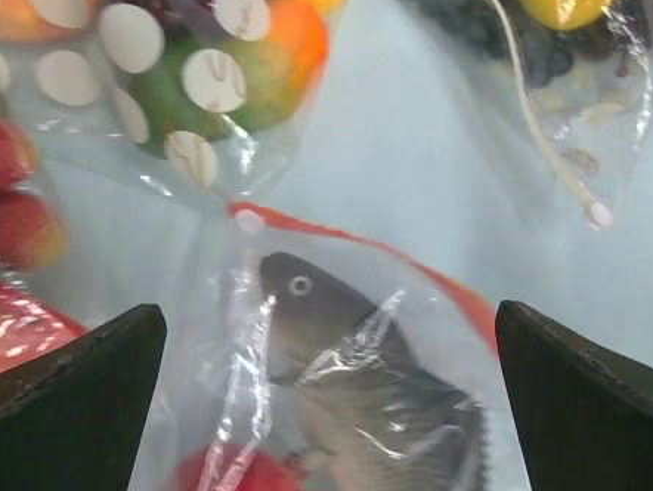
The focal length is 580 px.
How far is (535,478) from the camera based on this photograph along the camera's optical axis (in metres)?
0.123

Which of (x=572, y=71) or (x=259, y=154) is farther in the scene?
(x=572, y=71)

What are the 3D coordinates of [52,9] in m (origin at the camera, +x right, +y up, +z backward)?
(-0.129, 0.111, -0.271)

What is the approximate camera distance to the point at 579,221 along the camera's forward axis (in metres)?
0.404

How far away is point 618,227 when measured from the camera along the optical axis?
0.412 metres

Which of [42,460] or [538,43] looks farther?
[538,43]

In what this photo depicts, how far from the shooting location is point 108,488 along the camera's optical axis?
0.115 metres

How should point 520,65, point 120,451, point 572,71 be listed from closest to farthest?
point 120,451 → point 520,65 → point 572,71

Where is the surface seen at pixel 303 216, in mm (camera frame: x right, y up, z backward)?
(-14, 17, -349)

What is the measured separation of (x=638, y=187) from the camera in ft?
1.390

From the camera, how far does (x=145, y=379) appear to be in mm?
136

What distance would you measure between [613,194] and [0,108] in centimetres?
38.7

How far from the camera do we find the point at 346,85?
37.4 centimetres

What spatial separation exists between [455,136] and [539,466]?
0.298m

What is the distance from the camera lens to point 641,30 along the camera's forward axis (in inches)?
13.85

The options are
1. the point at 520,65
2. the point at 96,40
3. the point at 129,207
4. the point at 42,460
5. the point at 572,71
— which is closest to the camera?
the point at 42,460

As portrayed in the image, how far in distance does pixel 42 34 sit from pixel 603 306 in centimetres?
37.9

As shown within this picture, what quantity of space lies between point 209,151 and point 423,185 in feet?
0.513

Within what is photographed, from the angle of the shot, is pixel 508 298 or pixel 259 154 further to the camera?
pixel 508 298

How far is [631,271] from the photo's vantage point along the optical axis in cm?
40.9

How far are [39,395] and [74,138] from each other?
0.813 feet

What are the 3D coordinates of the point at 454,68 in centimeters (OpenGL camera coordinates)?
(8.9, 12.2, -39.8)

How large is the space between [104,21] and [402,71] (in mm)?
194
